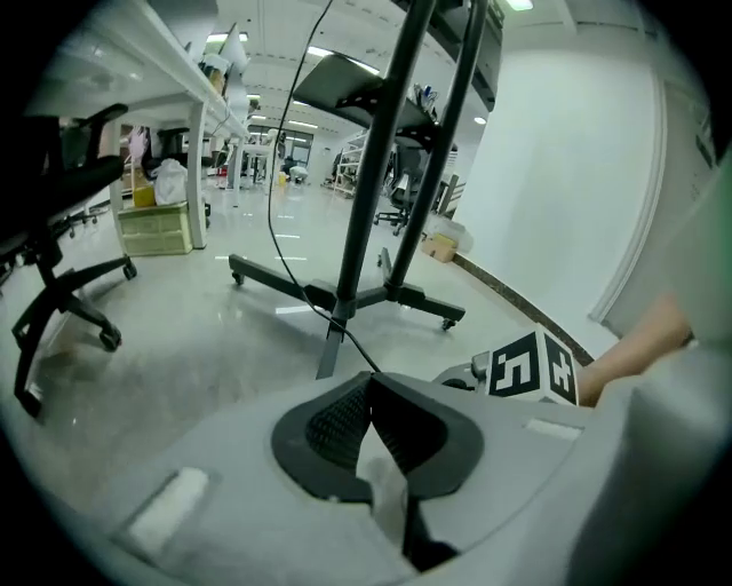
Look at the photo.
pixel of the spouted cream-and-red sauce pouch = not in frame
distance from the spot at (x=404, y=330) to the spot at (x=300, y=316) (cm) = 35.0
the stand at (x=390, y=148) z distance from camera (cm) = 27.0
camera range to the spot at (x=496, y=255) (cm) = 118.5
